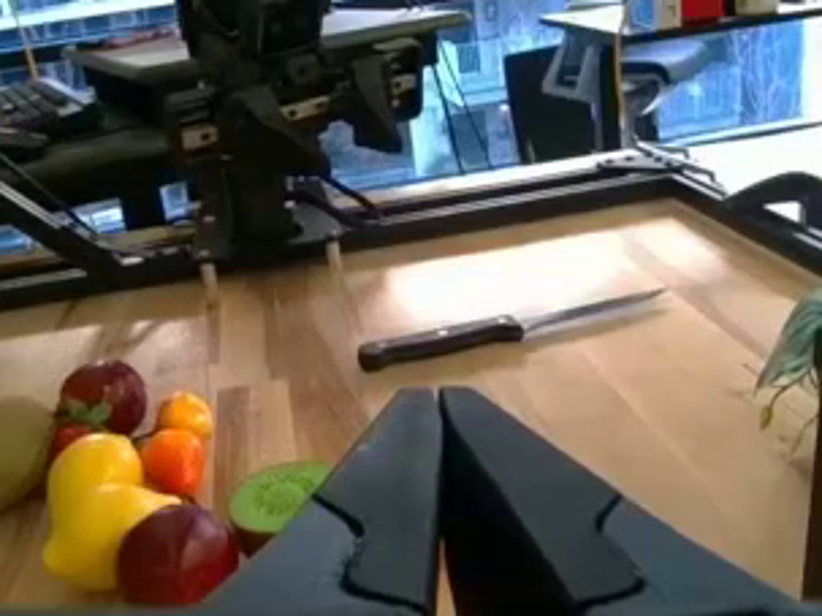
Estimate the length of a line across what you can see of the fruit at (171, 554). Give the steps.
Real span ≈ 4.6 cm
Endpoints: (118, 554), (237, 554)
Span in pixels = 237 - 118 = 119 px
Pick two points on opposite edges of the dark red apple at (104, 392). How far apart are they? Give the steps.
Real span ≈ 4.4 cm
Endpoints: (65, 382), (144, 403)
Span in pixels = √((144 - 65)² + (403 - 382)²) = 82 px
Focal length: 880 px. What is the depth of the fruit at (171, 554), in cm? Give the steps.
Distance = focal length · real span / span in pixels = 880 · 4.6 / 119 = 34.0 cm
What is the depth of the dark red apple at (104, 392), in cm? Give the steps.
Distance = focal length · real span / span in pixels = 880 · 4.4 / 82 = 47.2 cm
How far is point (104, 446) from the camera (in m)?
0.425
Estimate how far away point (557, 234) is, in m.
0.737
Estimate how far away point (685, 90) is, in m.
3.700
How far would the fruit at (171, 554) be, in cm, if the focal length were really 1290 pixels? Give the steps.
Distance = focal length · real span / span in pixels = 1290 · 4.6 / 119 = 49.9 cm
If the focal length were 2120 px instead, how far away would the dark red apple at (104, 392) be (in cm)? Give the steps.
Distance = focal length · real span / span in pixels = 2120 · 4.4 / 82 = 113.8 cm
